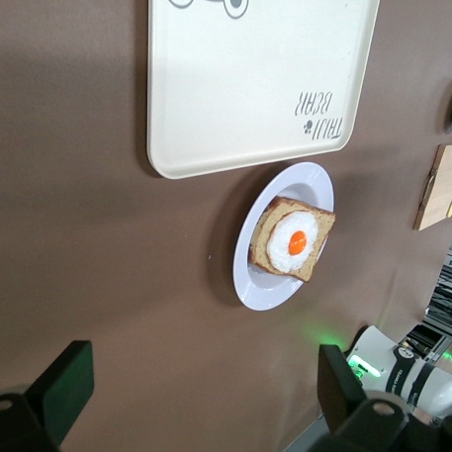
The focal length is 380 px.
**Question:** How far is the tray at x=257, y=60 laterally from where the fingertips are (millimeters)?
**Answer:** 40 mm to the right

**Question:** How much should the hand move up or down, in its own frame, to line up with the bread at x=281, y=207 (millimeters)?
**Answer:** 47 mm up

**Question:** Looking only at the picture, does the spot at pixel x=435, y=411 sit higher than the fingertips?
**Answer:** no

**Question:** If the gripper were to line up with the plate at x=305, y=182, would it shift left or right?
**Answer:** right

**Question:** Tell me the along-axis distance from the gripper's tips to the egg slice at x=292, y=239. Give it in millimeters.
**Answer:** 365 mm

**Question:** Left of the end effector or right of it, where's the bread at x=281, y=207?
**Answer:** right

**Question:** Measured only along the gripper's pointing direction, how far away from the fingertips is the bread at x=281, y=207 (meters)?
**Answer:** 0.351 m

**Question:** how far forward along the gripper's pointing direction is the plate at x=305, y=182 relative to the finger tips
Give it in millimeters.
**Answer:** 371 mm

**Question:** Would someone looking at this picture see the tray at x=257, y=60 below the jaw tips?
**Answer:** no

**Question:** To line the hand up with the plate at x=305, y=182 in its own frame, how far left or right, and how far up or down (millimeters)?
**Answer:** 112 mm to the right, then 80 mm up

